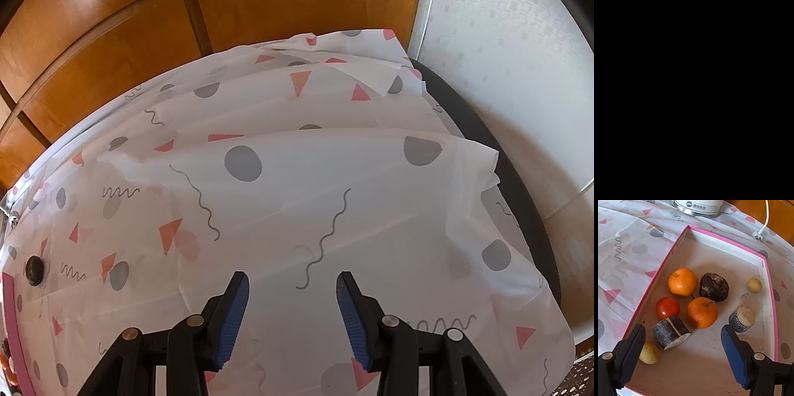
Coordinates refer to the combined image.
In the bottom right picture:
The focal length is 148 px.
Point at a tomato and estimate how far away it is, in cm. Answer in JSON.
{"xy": [667, 307], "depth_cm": 17.2}
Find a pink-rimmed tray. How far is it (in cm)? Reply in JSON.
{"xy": [770, 302], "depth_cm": 21.6}
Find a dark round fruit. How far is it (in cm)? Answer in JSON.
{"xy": [714, 286], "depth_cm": 20.4}
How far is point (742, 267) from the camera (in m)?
0.286
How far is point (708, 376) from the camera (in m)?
0.151
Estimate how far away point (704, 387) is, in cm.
14.2
